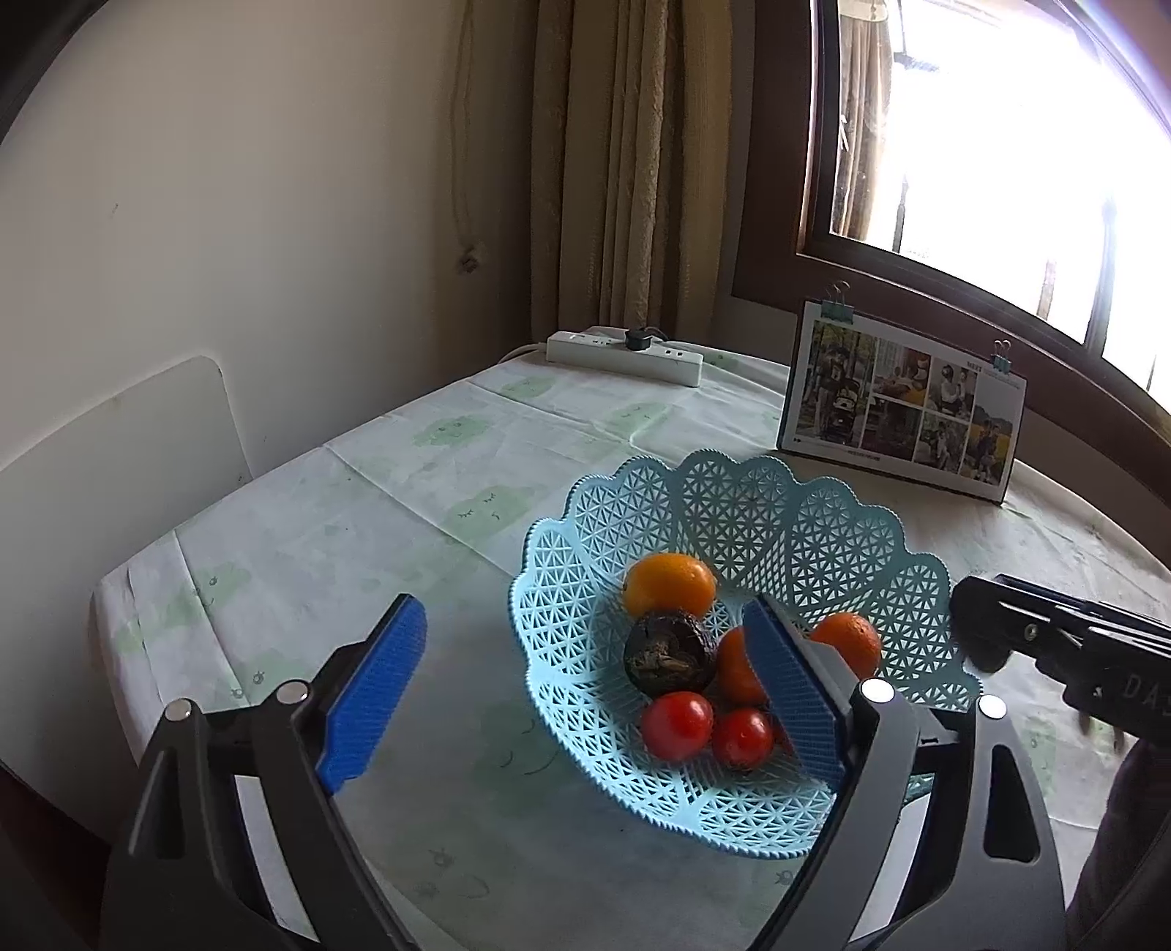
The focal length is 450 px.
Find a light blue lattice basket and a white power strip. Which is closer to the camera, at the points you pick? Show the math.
Light blue lattice basket: pixel (803, 543), depth ≈ 24.4 cm
White power strip: pixel (668, 364), depth ≈ 49.9 cm
Comparison: 24.4 < 49.9
Closer: light blue lattice basket
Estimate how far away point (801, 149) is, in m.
0.587
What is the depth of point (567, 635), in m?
0.186
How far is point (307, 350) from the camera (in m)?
0.557
